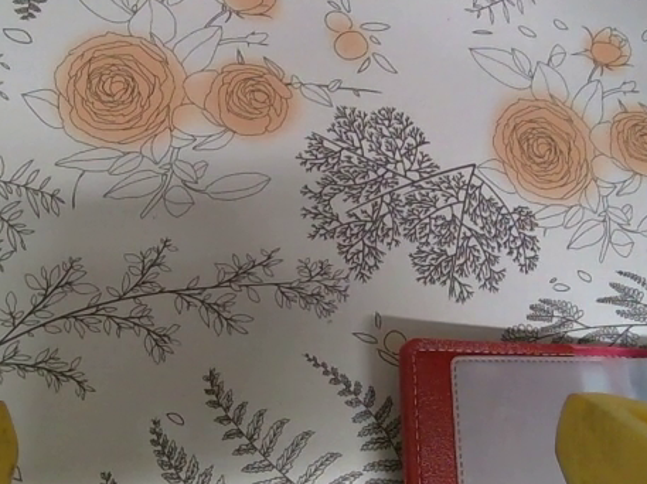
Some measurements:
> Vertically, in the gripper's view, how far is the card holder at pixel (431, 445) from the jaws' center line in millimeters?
down 49 mm
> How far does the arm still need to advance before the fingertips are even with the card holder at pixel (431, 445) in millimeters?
about 39 mm
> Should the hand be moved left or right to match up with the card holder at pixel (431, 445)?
right
